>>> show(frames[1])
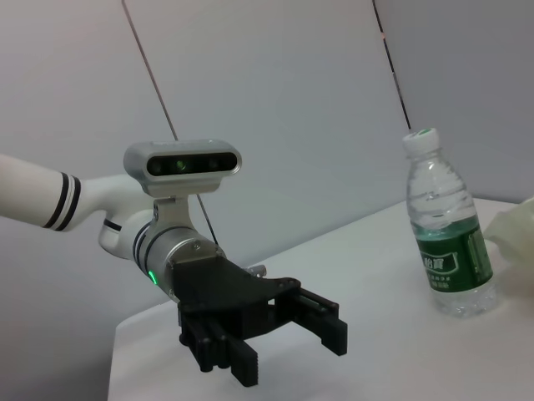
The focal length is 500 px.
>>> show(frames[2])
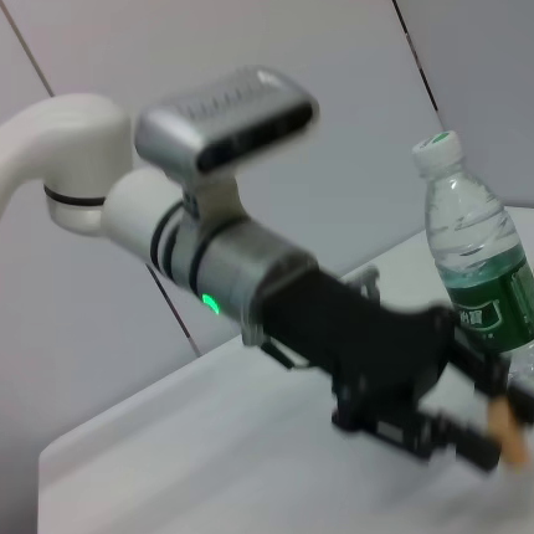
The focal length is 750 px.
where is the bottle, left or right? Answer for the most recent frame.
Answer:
Right.
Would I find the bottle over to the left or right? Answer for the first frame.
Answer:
Right.
